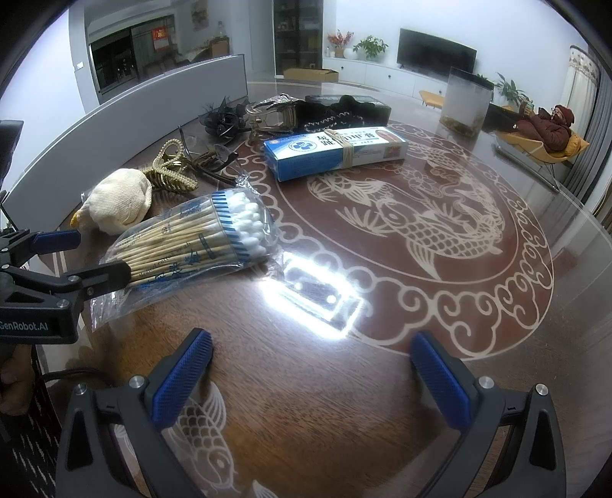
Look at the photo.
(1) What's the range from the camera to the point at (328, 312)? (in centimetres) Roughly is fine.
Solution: 12cm
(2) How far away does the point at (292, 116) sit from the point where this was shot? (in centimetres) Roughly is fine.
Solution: 19cm
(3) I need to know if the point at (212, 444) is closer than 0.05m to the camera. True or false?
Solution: false
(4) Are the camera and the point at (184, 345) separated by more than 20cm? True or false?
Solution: false
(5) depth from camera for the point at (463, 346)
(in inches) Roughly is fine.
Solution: 4in
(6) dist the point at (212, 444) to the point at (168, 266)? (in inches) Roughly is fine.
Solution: 4in
